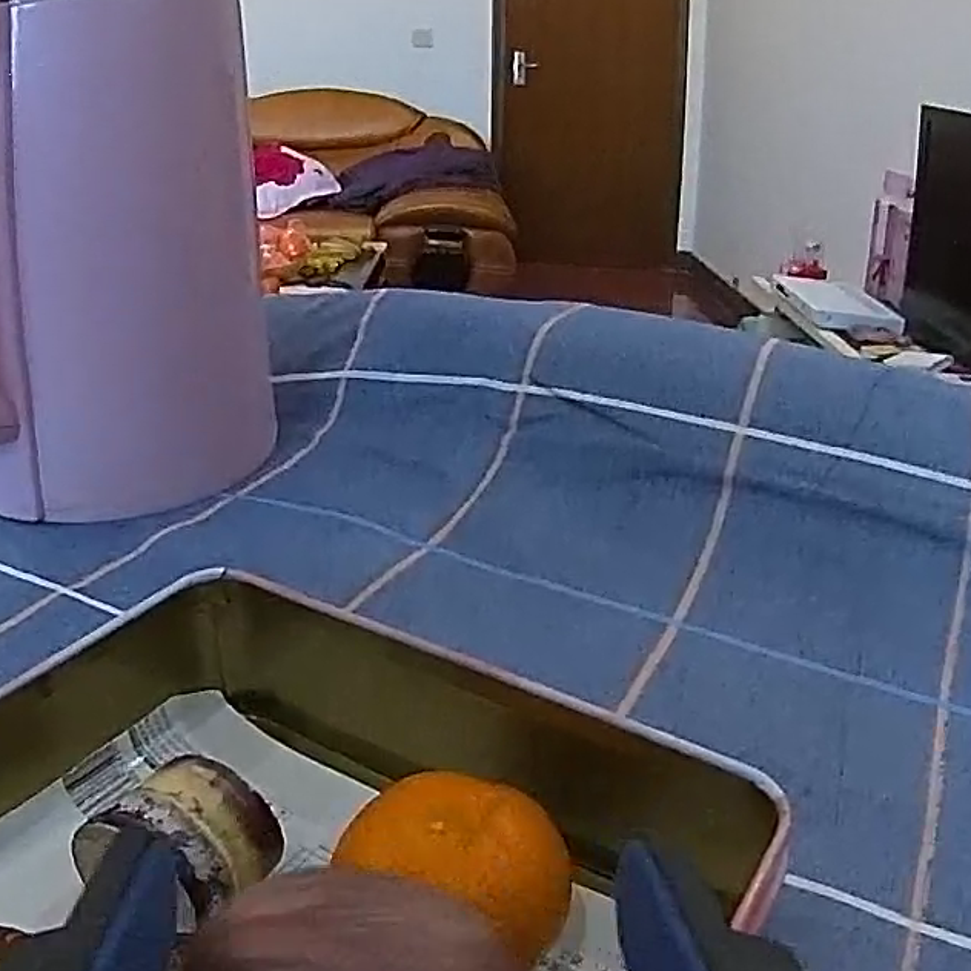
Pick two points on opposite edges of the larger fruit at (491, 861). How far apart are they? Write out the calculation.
Physical size ~ 4.1 cm
Endpoints: (375, 796), (568, 904)
Size in the image = sqrt((568 - 375)**2 + (904 - 796)**2) = 221 px
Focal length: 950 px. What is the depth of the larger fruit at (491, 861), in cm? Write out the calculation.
Distance from the camera = focal length * physical size / size in the image = 950 * 4.1 / 221 = 17.6 cm
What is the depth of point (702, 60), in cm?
353.0
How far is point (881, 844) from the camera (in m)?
0.202
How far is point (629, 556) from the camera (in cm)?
31.4
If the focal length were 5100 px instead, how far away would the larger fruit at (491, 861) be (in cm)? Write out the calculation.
Distance from the camera = focal length * physical size / size in the image = 5100 * 4.1 / 221 = 94.6 cm
